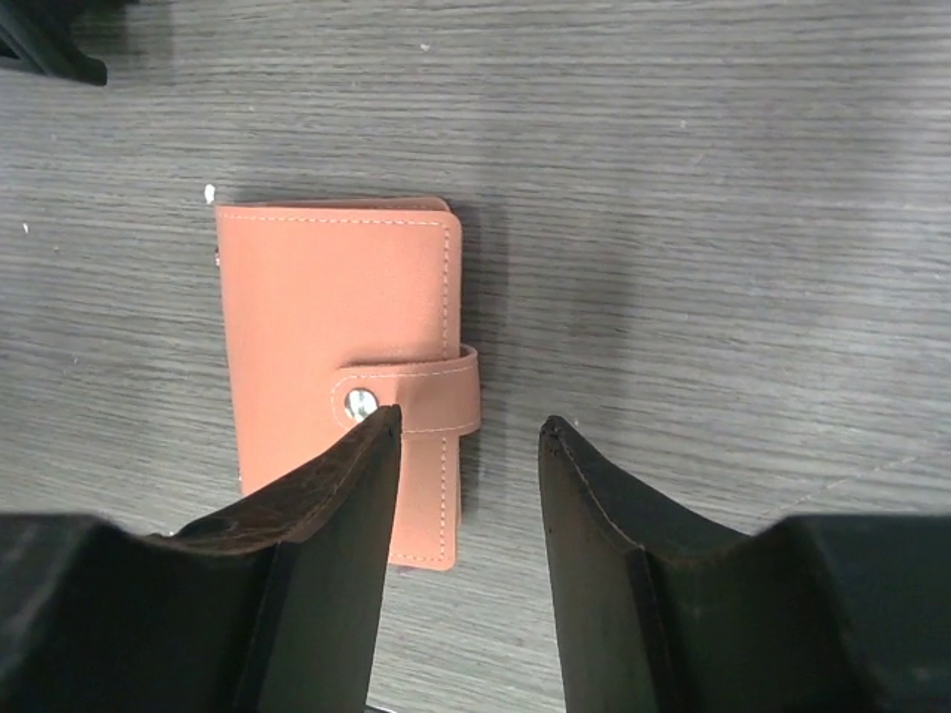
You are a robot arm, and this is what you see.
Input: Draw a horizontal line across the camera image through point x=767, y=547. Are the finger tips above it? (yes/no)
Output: Yes
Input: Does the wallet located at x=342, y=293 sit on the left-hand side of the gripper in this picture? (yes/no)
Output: Yes
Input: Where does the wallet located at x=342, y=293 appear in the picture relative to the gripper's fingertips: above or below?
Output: Above
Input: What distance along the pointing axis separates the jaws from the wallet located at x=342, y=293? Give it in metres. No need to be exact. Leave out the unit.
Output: 0.03
